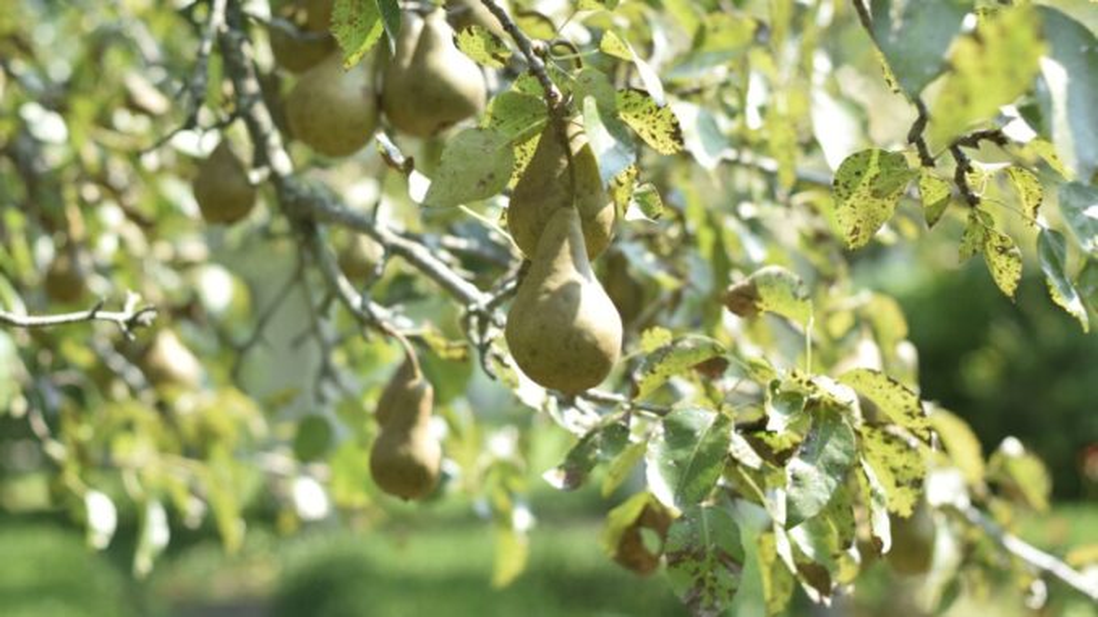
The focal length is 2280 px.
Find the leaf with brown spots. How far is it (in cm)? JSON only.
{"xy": [650, 120], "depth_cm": 122.6}
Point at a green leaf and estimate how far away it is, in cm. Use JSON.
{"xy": [818, 465], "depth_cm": 129.0}
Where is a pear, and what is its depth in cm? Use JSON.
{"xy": [564, 313], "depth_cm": 122.5}
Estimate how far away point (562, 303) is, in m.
1.227
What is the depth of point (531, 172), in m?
1.254
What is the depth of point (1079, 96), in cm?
101.5
